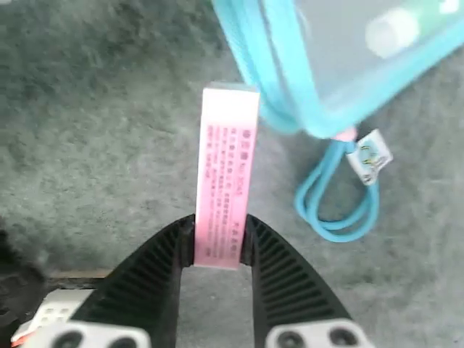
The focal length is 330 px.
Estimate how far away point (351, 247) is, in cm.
24.9
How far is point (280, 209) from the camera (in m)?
0.235
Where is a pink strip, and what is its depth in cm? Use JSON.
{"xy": [228, 159], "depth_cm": 11.0}
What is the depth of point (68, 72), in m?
0.198
